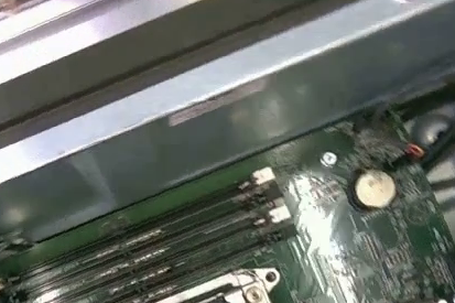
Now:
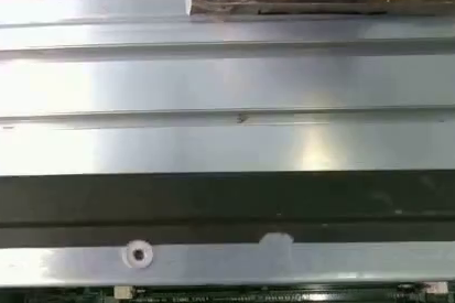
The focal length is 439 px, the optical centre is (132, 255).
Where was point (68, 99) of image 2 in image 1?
out of view
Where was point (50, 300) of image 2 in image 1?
out of view
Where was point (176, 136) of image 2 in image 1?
hidden
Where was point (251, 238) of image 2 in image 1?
out of view
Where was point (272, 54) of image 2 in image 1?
[71, 26]
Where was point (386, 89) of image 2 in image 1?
hidden
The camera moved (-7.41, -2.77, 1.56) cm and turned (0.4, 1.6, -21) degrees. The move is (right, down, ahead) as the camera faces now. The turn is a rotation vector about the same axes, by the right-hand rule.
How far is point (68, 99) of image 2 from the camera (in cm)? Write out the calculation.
Same point in image 1: out of view, so can't triangulate
Depth by eye ≈ 25.3 cm
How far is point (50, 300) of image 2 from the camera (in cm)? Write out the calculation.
Same point in image 1: out of view, so can't triangulate
Depth by eye ≈ 22.1 cm
